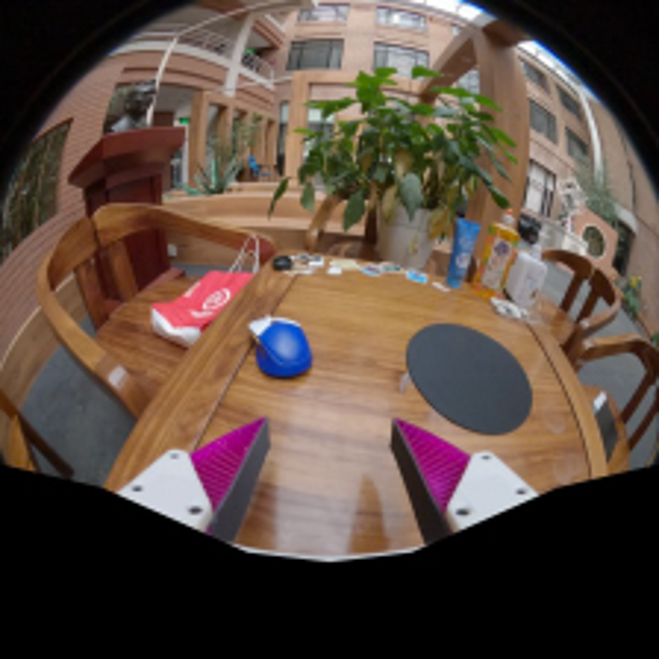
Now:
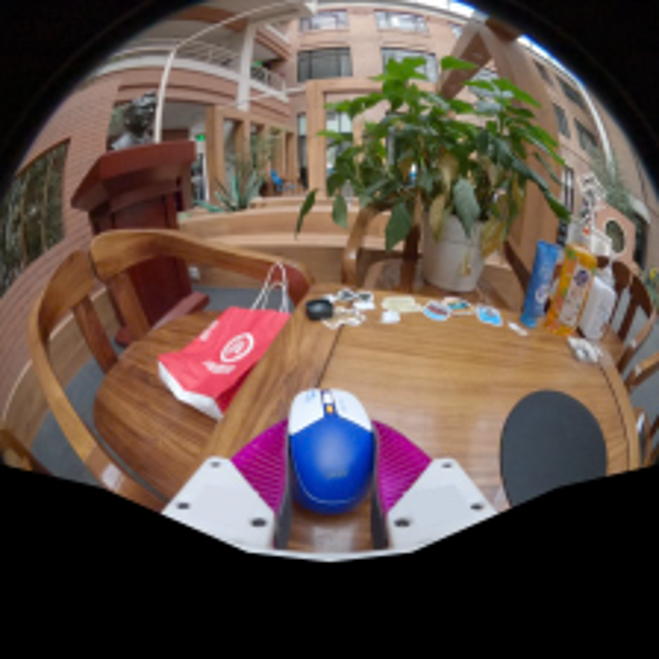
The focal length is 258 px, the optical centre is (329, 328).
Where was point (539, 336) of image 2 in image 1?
[461, 294]
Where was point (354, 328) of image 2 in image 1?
[306, 276]
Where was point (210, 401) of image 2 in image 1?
[195, 330]
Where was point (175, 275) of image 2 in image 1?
[156, 251]
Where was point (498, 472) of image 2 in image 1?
[404, 363]
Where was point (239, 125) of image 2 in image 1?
[223, 110]
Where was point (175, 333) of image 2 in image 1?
[160, 294]
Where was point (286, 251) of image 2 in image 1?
[259, 229]
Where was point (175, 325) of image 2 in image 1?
[160, 288]
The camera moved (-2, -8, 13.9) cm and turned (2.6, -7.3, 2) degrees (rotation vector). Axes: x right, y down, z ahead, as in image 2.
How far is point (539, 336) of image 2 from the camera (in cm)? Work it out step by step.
Match in image 1: (461, 294)
Lens distortion: too large to triangulate
Depth ≈ 34.4 cm
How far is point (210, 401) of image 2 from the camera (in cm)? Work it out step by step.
Match in image 1: (195, 330)
Lens distortion: too large to triangulate
Depth ≈ 36.2 cm
